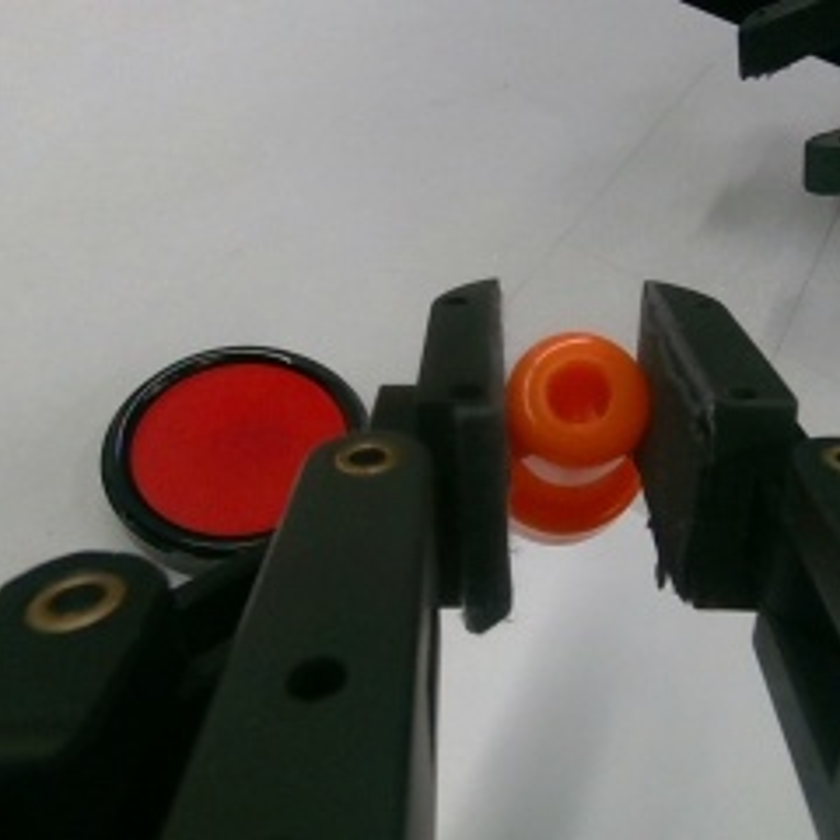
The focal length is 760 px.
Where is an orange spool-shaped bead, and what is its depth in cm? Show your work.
Position in the image: (575, 383)
Edges: (579, 334), (579, 537)
Span in the image = 537 - 334 = 203 px
True span ~ 3.0 cm
Depth = focal length * true span / span in the image = 760 * 3.0 / 203 = 11.2 cm
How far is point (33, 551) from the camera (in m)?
0.184
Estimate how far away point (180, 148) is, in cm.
28.5
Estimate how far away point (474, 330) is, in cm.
9.8
